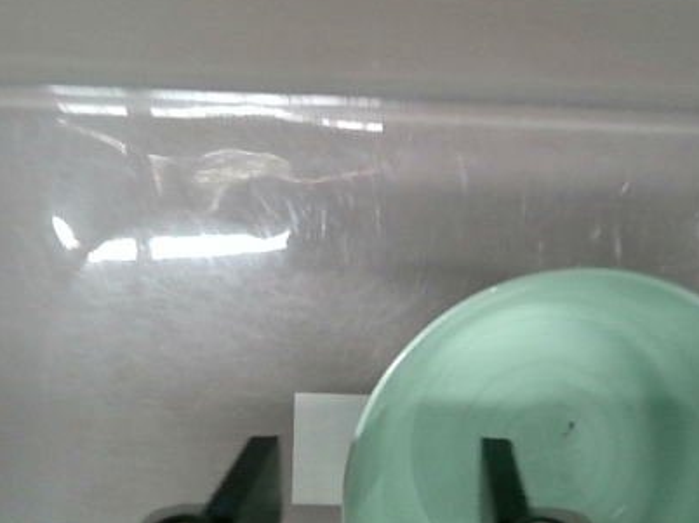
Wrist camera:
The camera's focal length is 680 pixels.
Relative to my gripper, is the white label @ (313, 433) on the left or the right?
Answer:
left
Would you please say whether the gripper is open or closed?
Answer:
It is open.
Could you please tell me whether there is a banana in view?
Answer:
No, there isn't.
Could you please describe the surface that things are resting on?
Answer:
It is a smooth, shiny grey surface with bright reflections and some scratch-like marks.
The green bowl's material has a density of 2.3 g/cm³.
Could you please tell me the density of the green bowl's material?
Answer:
2.3 g/cm³
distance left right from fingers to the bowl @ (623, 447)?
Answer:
0.074 m right
